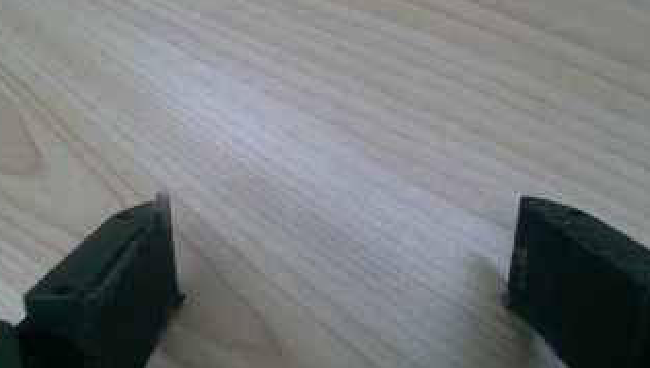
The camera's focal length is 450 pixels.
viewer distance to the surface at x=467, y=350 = 0.104 m
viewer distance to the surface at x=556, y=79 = 0.149 m
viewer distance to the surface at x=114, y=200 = 0.118 m
